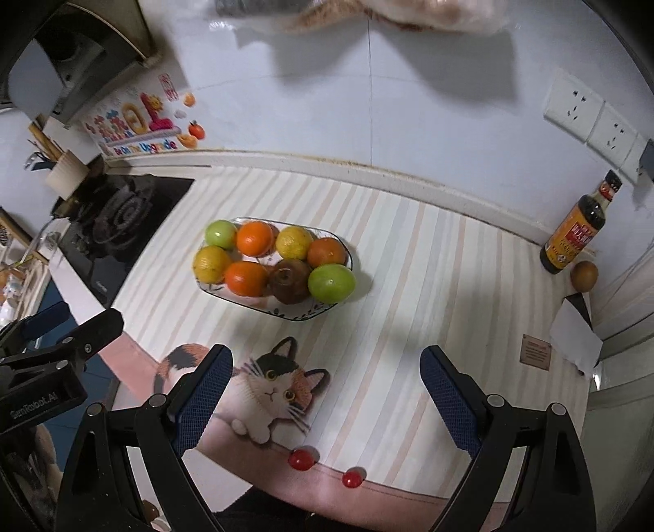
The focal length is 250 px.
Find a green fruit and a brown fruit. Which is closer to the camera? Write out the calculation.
Green fruit: at (332, 283), depth: about 31.3 cm
Brown fruit: at (328, 250), depth: about 34.8 cm
Compare the depths: 31.3 < 34.8
Closer to the camera: green fruit
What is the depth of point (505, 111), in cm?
23.2
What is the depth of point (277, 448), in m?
0.287
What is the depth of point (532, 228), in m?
0.367
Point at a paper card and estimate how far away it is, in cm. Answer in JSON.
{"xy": [534, 351], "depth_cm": 29.7}
